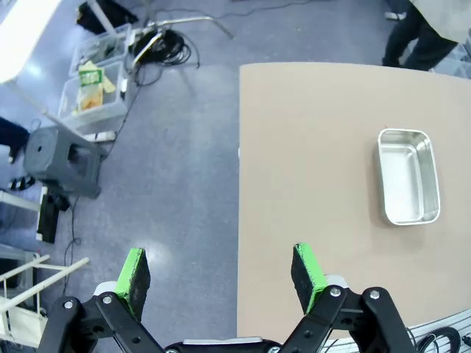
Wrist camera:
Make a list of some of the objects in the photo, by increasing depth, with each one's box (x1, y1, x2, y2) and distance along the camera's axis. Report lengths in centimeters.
- silver metal tray: [378, 129, 440, 226], 47.1 cm
- gray plastic stool: [24, 126, 107, 198], 124.5 cm
- clear plastic bin: [57, 62, 134, 128], 161.8 cm
- black cable coil: [133, 29, 191, 66], 179.5 cm
- clear plastic bin: [69, 24, 131, 77], 180.1 cm
- black bag: [77, 0, 138, 35], 182.6 cm

